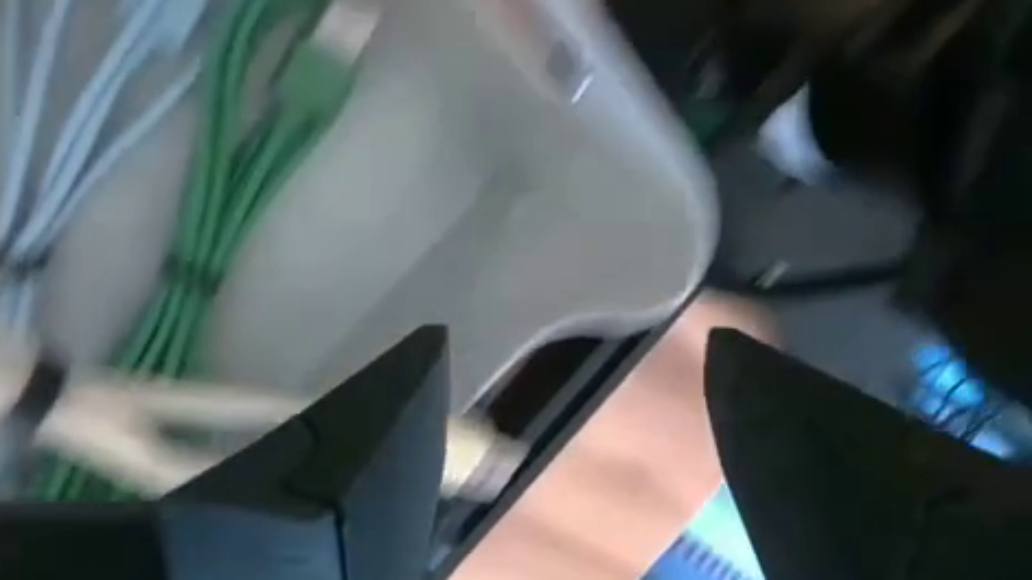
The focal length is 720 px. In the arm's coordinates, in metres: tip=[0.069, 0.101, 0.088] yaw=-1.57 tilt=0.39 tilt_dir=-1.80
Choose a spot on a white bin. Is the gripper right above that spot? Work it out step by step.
White bin: pixel (494, 209)
Spot straight below the gripper: (413, 148)
Gap right in the image ~ 0.020 m
Gap up in the image ~ -0.018 m
Image right, in the arm's axes = (cos(yaw), sin(yaw)) = (cos(-1.57), sin(-1.57)) = (0.001, -1.000)
Image up, in the arm's axes = (-sin(yaw), cos(yaw)) = (1.000, 0.001)
Move = gap right * image right + gap up * image up = 0.020 * (0.001, -1.000) + (-0.018) * (1.000, 0.001) = (-0.018, -0.020) m
Goal = tip + move = (0.069, 0.101) + (-0.018, -0.020) = (0.051, 0.081) m
Length of the move = sqrt((-0.018)**2 + (-0.020)**2) = 0.027 m
Lined up (within 0.02 m)? 0.027 >= 0.02, so no
